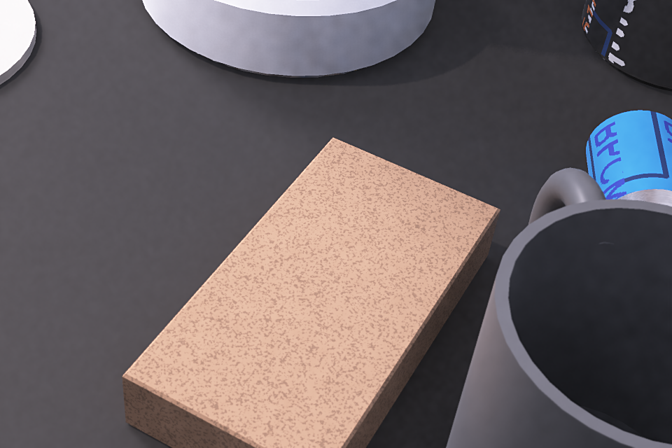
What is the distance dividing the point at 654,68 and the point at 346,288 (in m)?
0.180

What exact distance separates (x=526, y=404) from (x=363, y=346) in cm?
8.0

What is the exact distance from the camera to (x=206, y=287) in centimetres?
31.1

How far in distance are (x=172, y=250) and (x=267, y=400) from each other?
82 millimetres

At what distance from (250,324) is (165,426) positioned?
0.117 ft

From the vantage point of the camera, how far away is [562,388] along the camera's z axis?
1.025ft

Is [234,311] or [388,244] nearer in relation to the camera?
[234,311]

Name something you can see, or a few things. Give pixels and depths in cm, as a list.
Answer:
- box (314, 312): 30.8 cm

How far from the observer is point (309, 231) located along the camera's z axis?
33.0 centimetres

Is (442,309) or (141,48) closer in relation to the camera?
(442,309)

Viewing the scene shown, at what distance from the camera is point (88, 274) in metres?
0.340

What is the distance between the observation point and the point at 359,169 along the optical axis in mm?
351

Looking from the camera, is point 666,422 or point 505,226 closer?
point 666,422

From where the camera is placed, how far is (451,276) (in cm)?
32.2

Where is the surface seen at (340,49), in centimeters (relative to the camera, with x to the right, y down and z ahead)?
(0.2, -6.5, 40.8)

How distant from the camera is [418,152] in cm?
39.5

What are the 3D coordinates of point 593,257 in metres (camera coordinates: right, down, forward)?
(0.064, 0.008, 0.273)

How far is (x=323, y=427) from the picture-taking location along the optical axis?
0.282m
